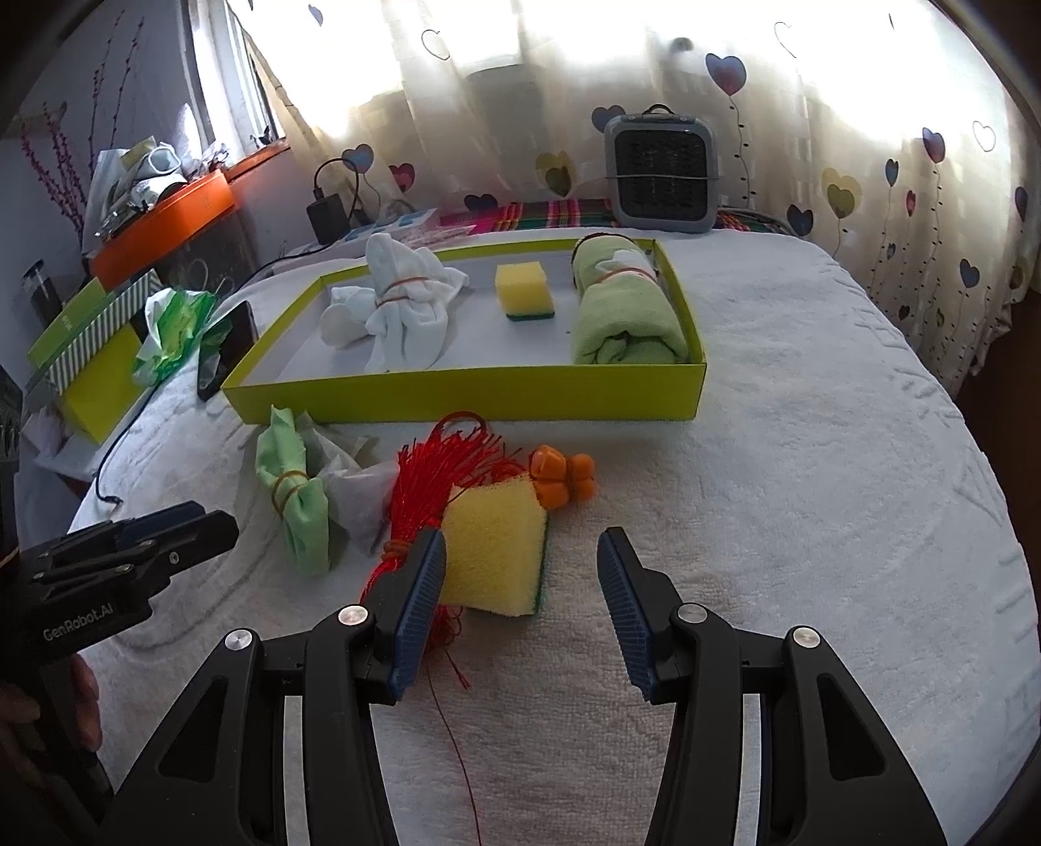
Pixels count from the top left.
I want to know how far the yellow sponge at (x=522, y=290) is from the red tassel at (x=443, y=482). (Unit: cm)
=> 13.2 centimeters
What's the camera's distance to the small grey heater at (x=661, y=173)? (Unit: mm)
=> 322 millimeters
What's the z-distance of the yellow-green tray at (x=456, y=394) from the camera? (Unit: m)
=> 0.182 meters
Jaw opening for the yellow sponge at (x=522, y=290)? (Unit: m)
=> 0.031 meters
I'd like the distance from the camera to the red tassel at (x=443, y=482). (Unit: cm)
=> 15.3 centimeters
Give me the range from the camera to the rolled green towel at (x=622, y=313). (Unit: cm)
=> 16.7 centimeters
